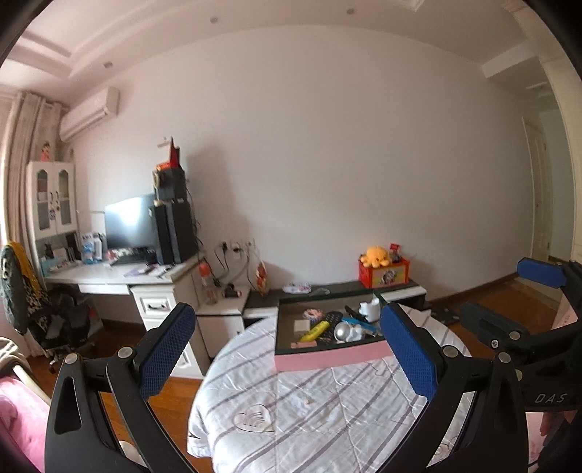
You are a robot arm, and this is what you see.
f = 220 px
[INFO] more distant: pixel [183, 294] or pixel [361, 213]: pixel [361, 213]
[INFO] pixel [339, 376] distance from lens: 0.36 m
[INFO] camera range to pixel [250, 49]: 1.30 m
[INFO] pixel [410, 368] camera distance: 0.07 m
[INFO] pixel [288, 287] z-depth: 1.55 m
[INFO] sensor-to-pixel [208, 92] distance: 1.36 m
